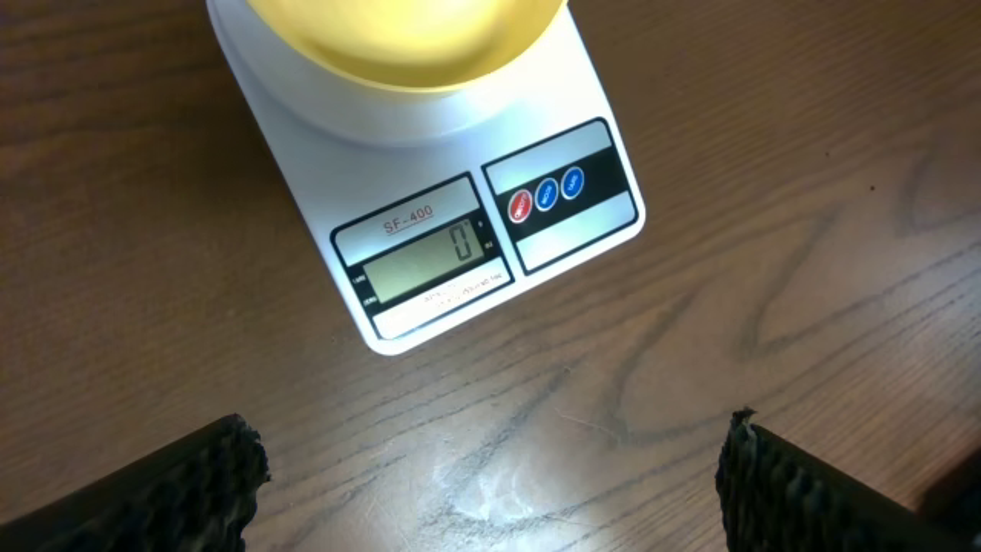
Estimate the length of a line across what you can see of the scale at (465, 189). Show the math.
Physical size ≈ 14.9 cm
Edges: (289, 184), (581, 43)
Apparent size = √((581 − 289)² + (184 − 43)²) = 324 px
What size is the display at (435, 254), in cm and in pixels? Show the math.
Physical size ≈ 5.0 cm
Edges: (372, 284), (475, 237)
Apparent size = √((475 − 372)² + (284 − 237)²) = 113 px
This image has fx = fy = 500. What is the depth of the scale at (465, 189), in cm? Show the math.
Distance = focal length × physical size ÷ apparent size = 500 × 14.9 ÷ 324 = 23.0 cm
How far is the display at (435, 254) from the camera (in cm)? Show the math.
Distance = focal length × physical size ÷ apparent size = 500 × 5.0 ÷ 113 = 22.1 cm
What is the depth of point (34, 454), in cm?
20.1
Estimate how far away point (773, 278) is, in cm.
28.8
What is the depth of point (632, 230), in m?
0.250
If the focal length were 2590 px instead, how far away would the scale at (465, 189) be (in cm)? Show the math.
Distance = focal length × physical size ÷ apparent size = 2590 × 14.9 ÷ 324 = 119.1 cm
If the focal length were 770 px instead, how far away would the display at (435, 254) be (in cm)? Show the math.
Distance = focal length × physical size ÷ apparent size = 770 × 5.0 ÷ 113 = 34.1 cm
